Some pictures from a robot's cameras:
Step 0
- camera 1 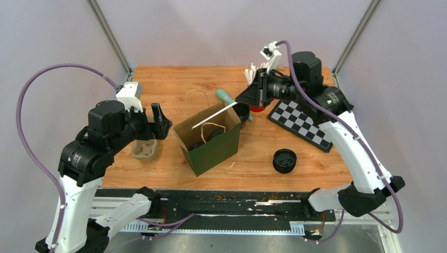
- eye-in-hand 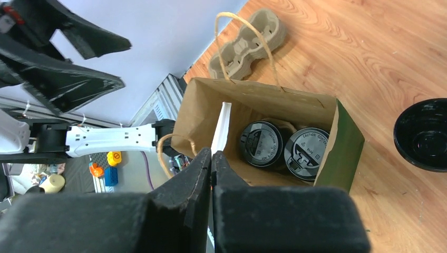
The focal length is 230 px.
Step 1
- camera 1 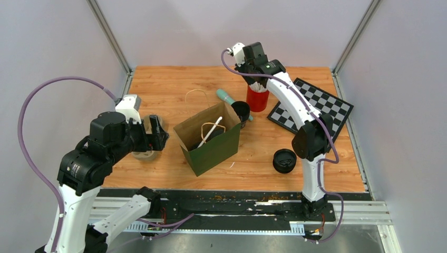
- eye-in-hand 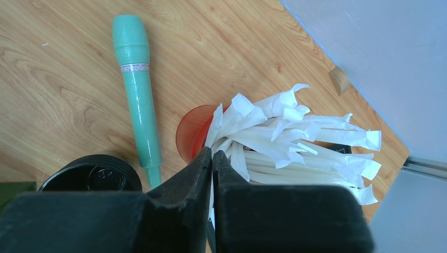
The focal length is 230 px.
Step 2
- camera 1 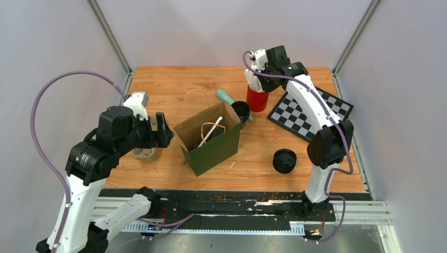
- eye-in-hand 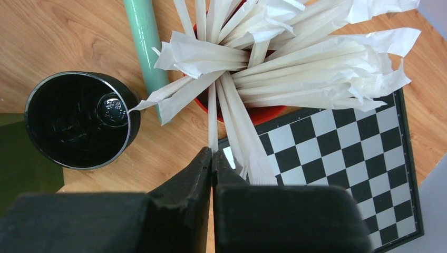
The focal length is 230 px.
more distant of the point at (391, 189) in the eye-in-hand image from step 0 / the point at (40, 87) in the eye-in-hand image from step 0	The point at (391, 189) in the eye-in-hand image from step 0
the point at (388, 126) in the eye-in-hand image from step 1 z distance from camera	503 millimetres
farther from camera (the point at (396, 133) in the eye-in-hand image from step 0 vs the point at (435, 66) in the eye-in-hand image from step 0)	The point at (435, 66) in the eye-in-hand image from step 0
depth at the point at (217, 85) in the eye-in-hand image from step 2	179 millimetres
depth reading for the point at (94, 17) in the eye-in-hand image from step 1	302 millimetres
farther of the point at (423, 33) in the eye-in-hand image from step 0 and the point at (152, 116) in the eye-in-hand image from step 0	The point at (152, 116) in the eye-in-hand image from step 0
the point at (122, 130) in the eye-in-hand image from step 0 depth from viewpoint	540 millimetres
